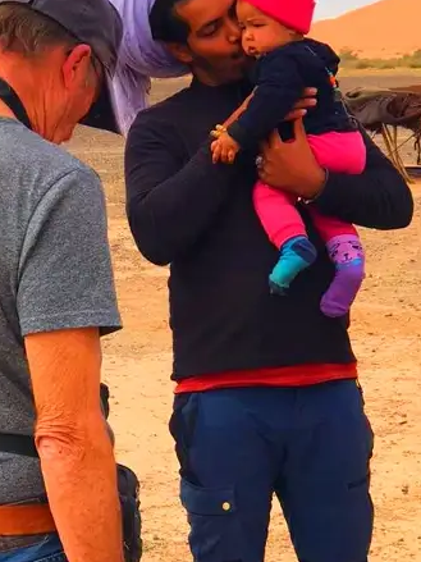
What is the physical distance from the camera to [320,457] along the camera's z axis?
370 centimetres

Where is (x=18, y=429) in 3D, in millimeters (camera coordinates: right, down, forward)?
(-314, 243, 2433)

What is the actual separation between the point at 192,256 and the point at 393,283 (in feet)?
29.1

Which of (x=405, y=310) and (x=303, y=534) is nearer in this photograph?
(x=303, y=534)

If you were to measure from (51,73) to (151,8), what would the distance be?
121 cm

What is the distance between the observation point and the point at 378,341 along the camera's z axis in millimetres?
10055

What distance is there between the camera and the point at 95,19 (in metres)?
2.49

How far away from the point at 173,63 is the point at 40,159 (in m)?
1.50

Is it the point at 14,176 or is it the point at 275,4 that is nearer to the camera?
the point at 14,176

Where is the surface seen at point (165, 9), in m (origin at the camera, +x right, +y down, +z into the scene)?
(-0.11, -0.66, 3.64)

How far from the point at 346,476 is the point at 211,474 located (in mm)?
339

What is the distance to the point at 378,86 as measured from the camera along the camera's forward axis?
149 ft

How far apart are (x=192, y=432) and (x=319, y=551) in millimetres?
452

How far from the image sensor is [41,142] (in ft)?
7.86

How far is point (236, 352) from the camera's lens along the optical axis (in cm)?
363

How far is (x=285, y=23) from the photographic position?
3581 mm

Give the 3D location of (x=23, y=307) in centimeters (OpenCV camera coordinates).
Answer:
(-29, 4, 232)

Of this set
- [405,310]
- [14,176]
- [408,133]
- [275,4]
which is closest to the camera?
[14,176]

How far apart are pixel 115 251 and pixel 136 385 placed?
18.1 feet

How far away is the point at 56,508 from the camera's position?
93.3 inches

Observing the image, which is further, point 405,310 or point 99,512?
point 405,310

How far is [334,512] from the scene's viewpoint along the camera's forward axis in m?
3.74

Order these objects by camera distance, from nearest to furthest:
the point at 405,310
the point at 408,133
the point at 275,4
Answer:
the point at 275,4, the point at 405,310, the point at 408,133
